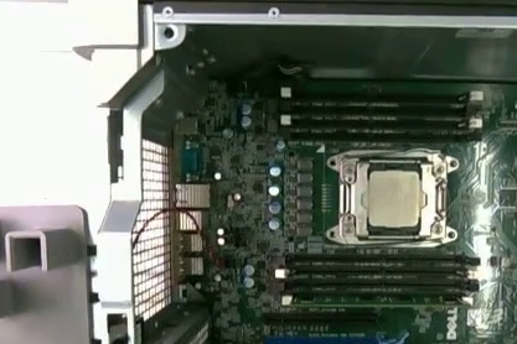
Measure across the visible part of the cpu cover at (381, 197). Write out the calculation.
Physical size ≈ 8.3 cm
Edge pixels: (340, 197), (446, 197)
Size in pixels = 446 - 340 = 106 px
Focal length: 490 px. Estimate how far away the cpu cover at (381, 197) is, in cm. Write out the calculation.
Distance from the camera = focal length * physical size / size in pixels = 490 * 8.3 / 106 = 38.4 cm
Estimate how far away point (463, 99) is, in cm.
37.8
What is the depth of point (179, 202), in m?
0.355
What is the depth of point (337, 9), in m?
0.230
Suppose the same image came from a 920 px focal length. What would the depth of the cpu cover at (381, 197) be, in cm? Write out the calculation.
Distance from the camera = focal length * physical size / size in pixels = 920 * 8.3 / 106 = 72.0 cm
